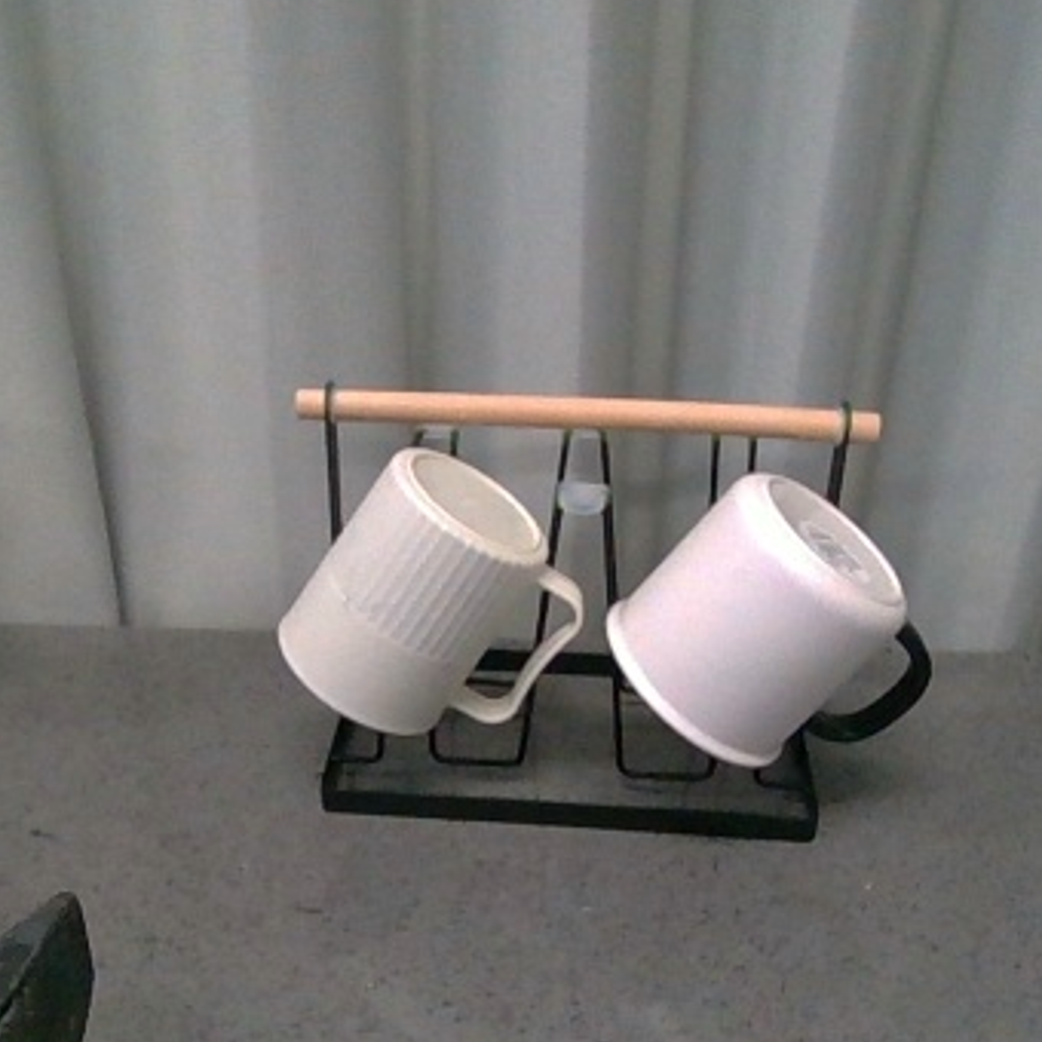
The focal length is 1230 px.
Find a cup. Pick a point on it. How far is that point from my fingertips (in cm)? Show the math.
Where the fingertips would meet: at (564, 926), depth ≈ 10.0 cm
Cup: at (387, 635), depth ≈ 48.9 cm
Ahead = object depth − fingertip depth = 48.9 − 10.0 = 38.9 cm
Right of the fingertips ≈ -4.0 cm
Down from the fingertips ≈ -2.9 cm
Straight-line distance = √(ahead² + right² + down²) = √(38.9² + (-4.0)² + (-2.9)²) = 39.2 cm
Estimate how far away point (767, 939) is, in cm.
49.0
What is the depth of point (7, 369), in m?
0.621
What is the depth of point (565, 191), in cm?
57.6
